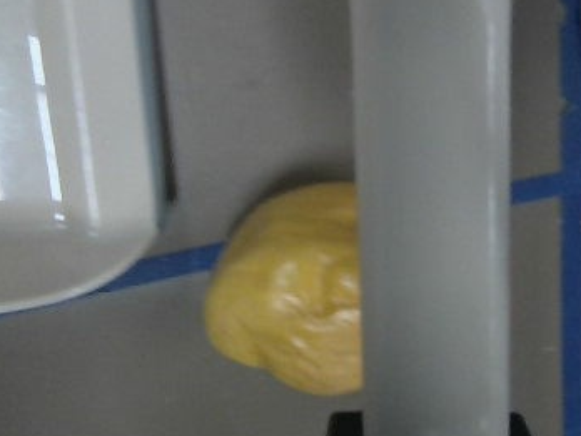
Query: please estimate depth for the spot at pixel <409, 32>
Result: 4.1 in
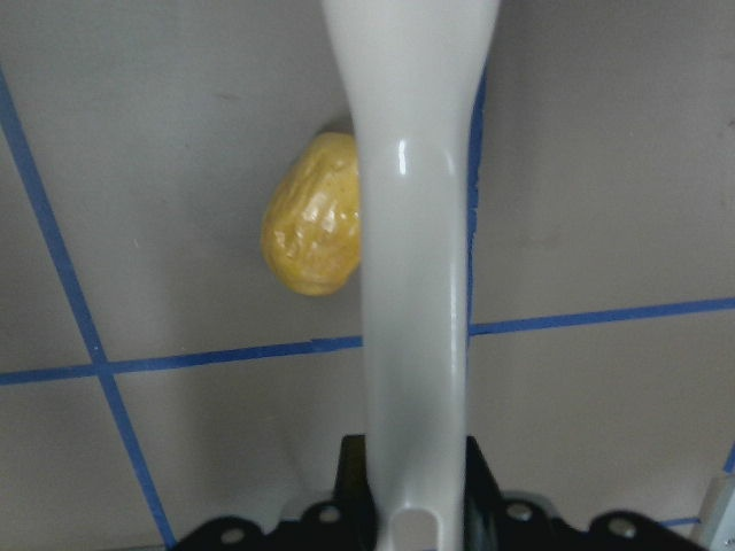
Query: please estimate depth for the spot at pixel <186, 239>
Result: 12.1 in
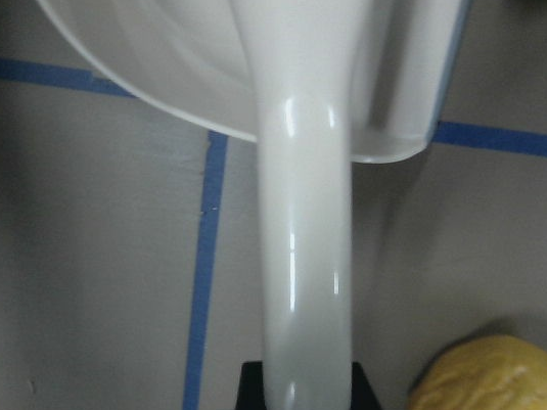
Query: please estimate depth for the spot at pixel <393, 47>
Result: 7.9 in
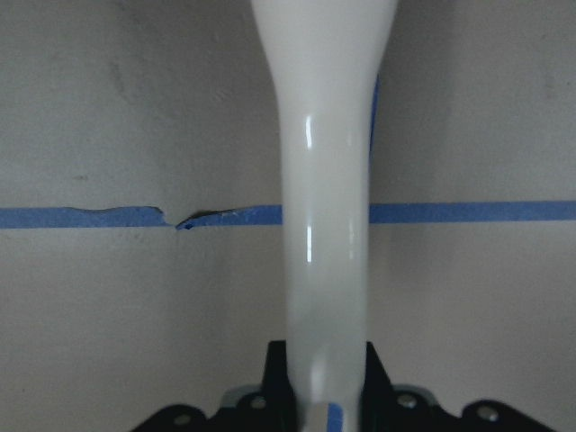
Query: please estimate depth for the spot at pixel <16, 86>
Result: 6.0 in
